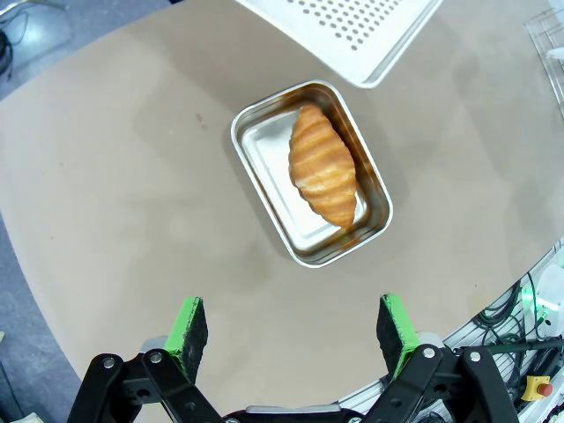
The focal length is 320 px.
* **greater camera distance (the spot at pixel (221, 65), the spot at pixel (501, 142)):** spot at pixel (501, 142)
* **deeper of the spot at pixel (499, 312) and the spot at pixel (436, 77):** spot at pixel (499, 312)
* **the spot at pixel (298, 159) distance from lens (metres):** 0.348
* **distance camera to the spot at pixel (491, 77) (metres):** 0.415
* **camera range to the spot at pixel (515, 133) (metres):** 0.427
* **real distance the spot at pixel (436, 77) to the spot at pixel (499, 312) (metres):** 0.522
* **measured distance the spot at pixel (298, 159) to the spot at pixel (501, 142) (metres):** 0.351
